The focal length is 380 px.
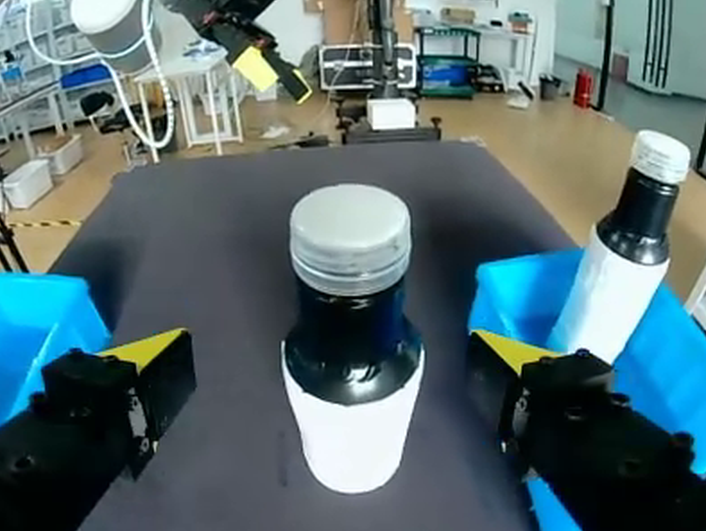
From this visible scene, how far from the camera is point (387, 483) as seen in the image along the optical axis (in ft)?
0.75

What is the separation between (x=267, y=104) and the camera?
3473 mm

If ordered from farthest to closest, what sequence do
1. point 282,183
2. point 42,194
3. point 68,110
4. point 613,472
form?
point 68,110
point 42,194
point 282,183
point 613,472

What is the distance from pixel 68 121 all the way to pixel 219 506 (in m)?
4.87

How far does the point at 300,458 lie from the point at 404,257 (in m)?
0.19

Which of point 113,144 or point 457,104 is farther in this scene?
point 457,104

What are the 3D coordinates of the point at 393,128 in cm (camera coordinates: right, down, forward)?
(26.9, -89.6, 237.2)

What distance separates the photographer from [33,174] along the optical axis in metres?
1.94

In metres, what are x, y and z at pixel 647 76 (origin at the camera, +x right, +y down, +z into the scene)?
(2.941, -1.694, 2.529)

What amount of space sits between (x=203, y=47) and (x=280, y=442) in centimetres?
258.1

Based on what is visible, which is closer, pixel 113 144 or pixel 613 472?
pixel 613 472

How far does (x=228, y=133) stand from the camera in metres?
2.74

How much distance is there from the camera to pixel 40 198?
2052mm

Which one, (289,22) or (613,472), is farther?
(289,22)

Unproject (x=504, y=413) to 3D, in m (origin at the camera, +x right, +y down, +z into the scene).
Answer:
(0.036, 0.037, 0.082)

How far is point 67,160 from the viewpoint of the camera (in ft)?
7.67

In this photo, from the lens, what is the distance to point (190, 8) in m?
0.31

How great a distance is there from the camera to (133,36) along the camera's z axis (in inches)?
14.74

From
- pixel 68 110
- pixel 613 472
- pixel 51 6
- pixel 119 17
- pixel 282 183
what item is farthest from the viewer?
pixel 68 110

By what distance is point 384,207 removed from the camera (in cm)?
12.2

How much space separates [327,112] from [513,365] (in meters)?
3.42

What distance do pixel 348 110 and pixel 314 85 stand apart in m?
1.12

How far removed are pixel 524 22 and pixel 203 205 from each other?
4706 millimetres
